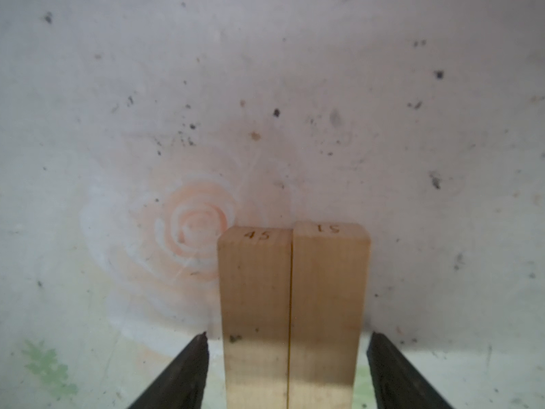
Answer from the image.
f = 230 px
How far laterally do the gripper fingers have to travel to be aligned with the plank at (330, 247)? Reply in plain English.
=> Roughly 1.4 cm to the right for the plank at (330, 247).
What up/down adjustment of the end effector, in its own frame, centers it on the plank at (330, 247)? Reply in plain English.
=> 4.6 cm up in the tool frame.
